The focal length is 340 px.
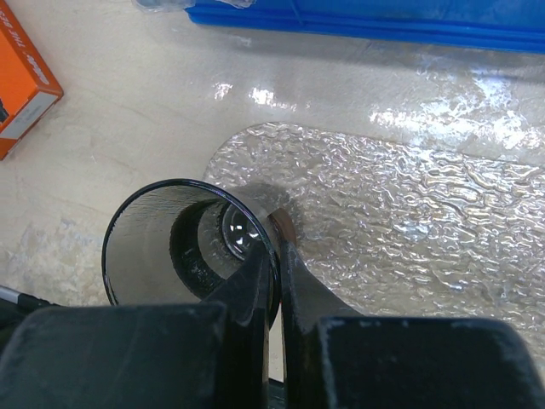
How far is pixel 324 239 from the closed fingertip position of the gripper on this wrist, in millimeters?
94

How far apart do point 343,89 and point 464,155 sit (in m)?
0.088

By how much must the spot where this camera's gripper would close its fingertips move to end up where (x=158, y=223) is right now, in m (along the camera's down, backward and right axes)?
(-0.011, -0.016, -0.058)

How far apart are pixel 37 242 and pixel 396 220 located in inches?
12.44

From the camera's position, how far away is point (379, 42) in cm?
21.4

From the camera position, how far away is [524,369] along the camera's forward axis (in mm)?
30

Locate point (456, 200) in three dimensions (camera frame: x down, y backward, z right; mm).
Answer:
(-6, -213, 113)

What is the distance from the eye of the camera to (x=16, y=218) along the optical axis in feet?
1.021

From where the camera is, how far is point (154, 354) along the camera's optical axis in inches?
1.22

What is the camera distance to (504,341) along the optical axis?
32 millimetres

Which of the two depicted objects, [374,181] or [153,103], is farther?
[153,103]

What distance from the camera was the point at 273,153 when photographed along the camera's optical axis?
9.44 inches

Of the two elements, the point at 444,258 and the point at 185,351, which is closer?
the point at 185,351

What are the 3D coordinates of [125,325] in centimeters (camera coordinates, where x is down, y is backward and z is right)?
(1.1, -3.3, -1.5)

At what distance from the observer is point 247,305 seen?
79 millimetres

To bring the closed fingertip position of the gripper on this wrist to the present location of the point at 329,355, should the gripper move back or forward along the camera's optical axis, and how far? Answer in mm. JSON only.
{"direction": "back", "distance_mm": 117}

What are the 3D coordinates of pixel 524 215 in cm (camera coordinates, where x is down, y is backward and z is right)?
(0.3, -20.4, 15.1)

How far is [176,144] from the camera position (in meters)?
0.259

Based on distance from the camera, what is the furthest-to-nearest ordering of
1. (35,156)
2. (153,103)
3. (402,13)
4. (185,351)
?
(35,156), (153,103), (402,13), (185,351)

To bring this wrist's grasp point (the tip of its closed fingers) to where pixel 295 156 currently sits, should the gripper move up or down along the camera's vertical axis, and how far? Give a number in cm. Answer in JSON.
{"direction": "up", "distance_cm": 5.5}

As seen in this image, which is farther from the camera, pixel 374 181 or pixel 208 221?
pixel 374 181

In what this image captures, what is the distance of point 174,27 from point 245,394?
26.4 centimetres

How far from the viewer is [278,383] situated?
0.258 m

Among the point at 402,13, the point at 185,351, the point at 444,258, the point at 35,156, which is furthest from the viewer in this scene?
the point at 35,156

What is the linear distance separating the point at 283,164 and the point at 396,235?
3.61 inches

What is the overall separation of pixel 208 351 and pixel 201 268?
16.4 centimetres

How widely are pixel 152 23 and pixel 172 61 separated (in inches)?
1.33
